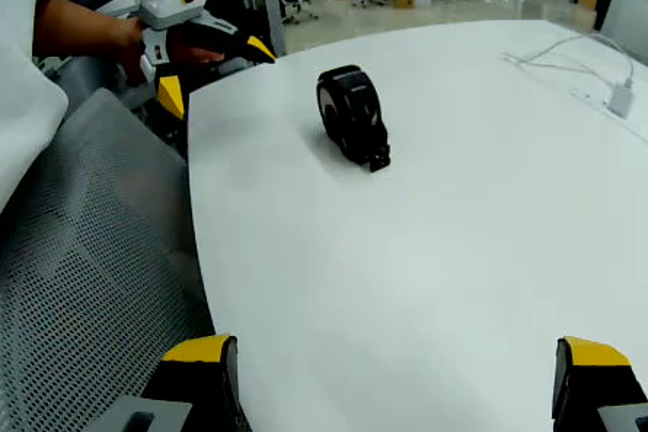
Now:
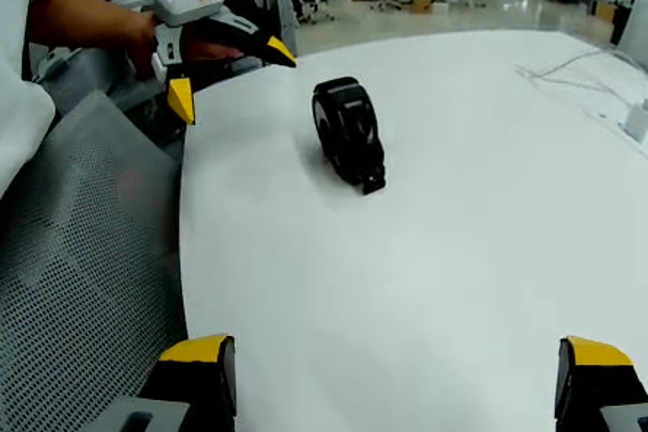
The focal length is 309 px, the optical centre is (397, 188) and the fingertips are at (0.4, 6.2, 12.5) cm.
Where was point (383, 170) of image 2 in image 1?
[387, 149]
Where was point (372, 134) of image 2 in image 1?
[376, 116]
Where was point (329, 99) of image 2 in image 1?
[335, 85]
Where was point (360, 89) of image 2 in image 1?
[363, 75]
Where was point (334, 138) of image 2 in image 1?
[340, 122]
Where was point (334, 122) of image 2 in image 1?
[340, 106]
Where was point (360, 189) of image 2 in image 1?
[367, 168]
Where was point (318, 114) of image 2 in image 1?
[323, 100]
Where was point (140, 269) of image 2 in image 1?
[154, 263]
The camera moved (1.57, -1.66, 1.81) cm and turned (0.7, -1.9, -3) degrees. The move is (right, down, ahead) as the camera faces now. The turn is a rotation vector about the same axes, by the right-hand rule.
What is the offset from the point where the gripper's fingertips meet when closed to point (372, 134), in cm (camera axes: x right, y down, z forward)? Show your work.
Same point in image 1: (376, 116)
Lens distortion: small
Corrected for the turn = (376, 116) rotated by (-0.7, 1.9, 3) degrees = (390, 119)
Disparity in x = 390 - 372 = 18 px
Pixels from centre = 390 - 397 = -7 px
Depth = (focal length * move right - pixels from centre * move ahead) / disparity = (309 * 1.57 - (-7) * 1.81) / 18 = (485.13 - (-12.67)) / 18 = 497.8 / 18 = 27.7 cm
Right of the camera = (x - centre x) * depth / focal length = (372 - 397) * 27.7 / 309 = -2.2 cm
Down from the camera = (y - centre y) * depth / focal length = (134 - 188) * 27.7 / 309 = -4.8 cm
From the fingertips = (right, down, depth) - fingertips = (-2.2, -4.8, 27.7) - (0.4, 6.2, 12.5) = (-2.6, -11.0, 15.2) cm
Between the fingers? no
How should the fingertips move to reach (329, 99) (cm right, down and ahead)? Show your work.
Same point in image 1: (335, 85)
Lens distortion: small
Corrected for the turn = (335, 85) rotated by (-0.7, 1.9, 3) degrees = (351, 87)
Disparity in x = 351 - 329 = 22 px
Pixels from centre = 351 - 397 = -46 px
Depth = (focal length * move right - pixels from centre * move ahead) / disparity = (309 * 1.57 - (-46) * 1.81) / 22 = (485.13 - (-83.26)) / 22 = 568.39 / 22 = 25.8 cm
Right of the camera ~ -5.9 cm
Down from the camera ~ -7.8 cm
From the fingertips = (right, down, depth) - fingertips = (-5.9, -7.8, 25.8) - (0.4, 6.2, 12.5) = (-6.3, -14.0, 13.3) cm
Between the fingers? no
